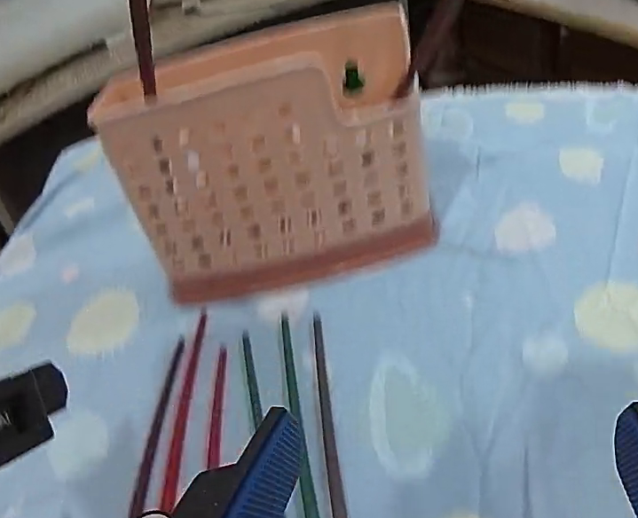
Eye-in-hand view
The spot at pixel (92, 90) sits 67.7 centimetres from the camera.
The spot at pixel (463, 42) sits 99.5 centimetres from the camera.
The spot at pixel (43, 315) sits 40.6 centimetres from the camera.
The spot at pixel (391, 321) sits 31.7 centimetres from the camera.
The spot at pixel (546, 317) sits 28.7 centimetres from the camera.
The spot at pixel (380, 63) sits 32.9 centimetres from the camera.
The depth of the spot at pixel (635, 268) is 29.3 centimetres.
